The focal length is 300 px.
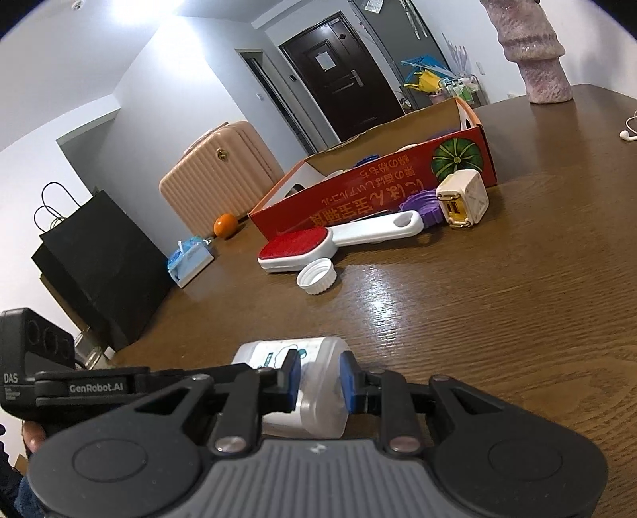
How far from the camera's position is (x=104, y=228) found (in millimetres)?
566

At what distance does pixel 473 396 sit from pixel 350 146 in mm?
528

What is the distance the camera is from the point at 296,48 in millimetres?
3622

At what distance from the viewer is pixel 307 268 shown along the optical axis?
1.053ft

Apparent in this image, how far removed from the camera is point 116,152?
3035 millimetres

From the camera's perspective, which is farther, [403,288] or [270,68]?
[270,68]

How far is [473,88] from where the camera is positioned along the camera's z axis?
1452mm

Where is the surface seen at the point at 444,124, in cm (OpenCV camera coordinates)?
(21.4, -27.7, 42.2)

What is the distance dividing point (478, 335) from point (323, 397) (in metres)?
0.105

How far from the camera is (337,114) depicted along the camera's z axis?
14.106 feet

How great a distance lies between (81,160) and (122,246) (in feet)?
14.799

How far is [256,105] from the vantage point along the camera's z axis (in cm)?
279.0

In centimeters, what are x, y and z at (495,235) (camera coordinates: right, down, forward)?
(15.2, -4.4, 22.1)

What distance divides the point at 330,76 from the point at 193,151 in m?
4.443

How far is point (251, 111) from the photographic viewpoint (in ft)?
8.786

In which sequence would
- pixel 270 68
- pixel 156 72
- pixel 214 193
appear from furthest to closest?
pixel 270 68 > pixel 156 72 > pixel 214 193

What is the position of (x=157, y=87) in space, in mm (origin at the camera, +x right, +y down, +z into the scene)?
(-1798, -2215, 2377)

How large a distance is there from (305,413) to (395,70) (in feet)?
10.532

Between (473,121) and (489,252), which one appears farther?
(473,121)

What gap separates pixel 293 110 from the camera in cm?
361.8

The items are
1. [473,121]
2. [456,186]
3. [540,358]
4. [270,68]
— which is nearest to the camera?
[540,358]

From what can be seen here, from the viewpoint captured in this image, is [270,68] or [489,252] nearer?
[489,252]

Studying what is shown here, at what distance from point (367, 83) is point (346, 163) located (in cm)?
447.2
